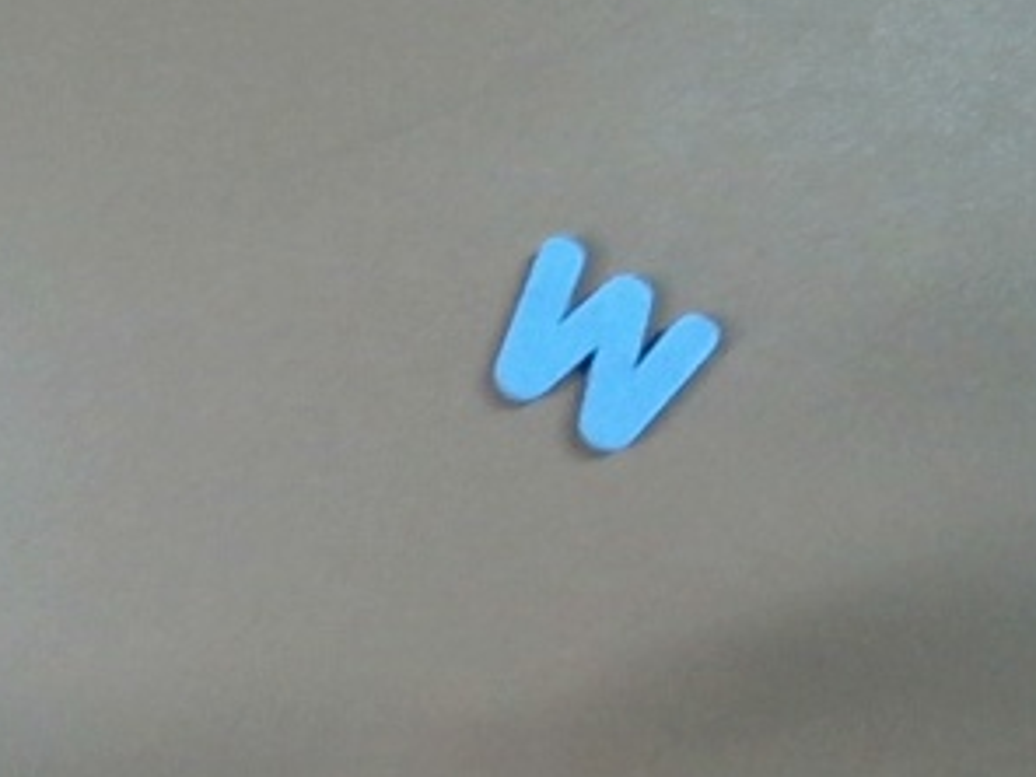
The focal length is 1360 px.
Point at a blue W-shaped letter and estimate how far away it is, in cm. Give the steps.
Pixel: (551, 334)
Endpoints: (515, 306), (674, 395)
Size in pixels = sqrt((674 - 515)^2 + (395 - 306)^2) = 182 px
Real size ≈ 3.5 cm
Depth = focal length * real size / size in pixels = 1360 * 3.5 / 182 = 26.2 cm
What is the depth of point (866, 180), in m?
0.26
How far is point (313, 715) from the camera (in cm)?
28.2
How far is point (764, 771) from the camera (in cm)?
27.3
